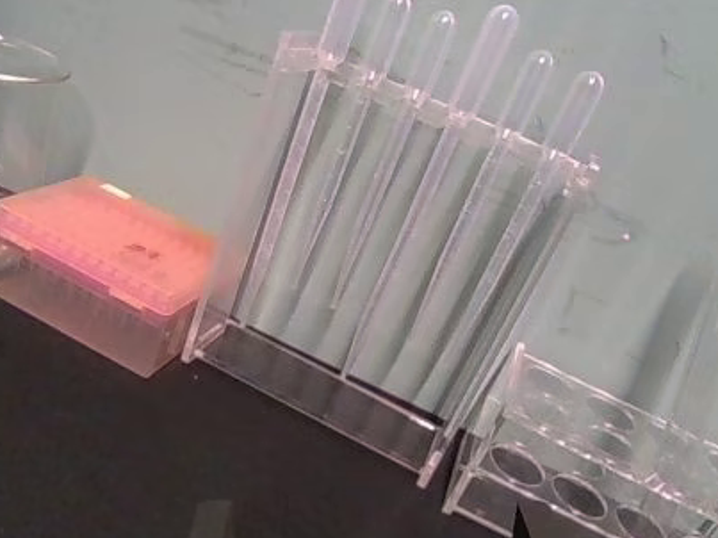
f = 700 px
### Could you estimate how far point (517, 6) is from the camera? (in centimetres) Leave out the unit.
35.2

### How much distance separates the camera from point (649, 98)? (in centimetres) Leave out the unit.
34.9

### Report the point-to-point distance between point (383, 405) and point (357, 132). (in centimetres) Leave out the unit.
16.0

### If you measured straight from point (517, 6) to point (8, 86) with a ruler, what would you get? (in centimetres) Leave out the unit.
25.5

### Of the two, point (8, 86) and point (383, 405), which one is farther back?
point (383, 405)

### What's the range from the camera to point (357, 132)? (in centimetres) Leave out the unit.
38.6

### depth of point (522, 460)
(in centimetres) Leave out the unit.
39.6

